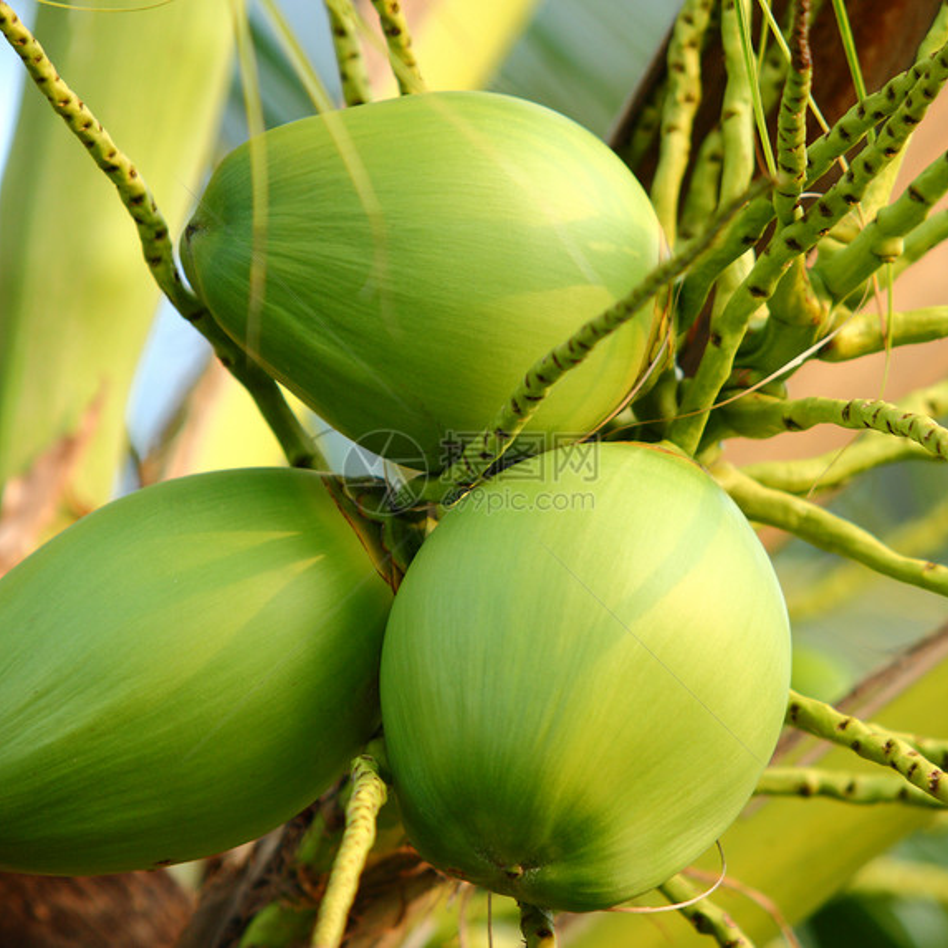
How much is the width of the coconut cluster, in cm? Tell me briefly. I'd estimate 36.1 cm.
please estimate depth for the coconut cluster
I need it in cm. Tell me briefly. Around 79.8 cm.
